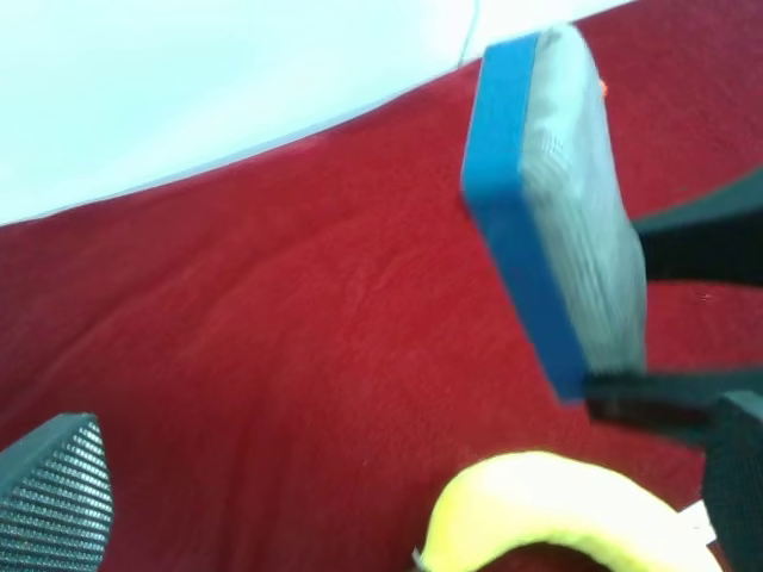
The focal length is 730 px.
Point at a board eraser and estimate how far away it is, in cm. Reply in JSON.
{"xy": [541, 191], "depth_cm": 16.6}
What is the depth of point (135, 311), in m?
0.452
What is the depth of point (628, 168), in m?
0.584
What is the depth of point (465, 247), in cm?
51.8
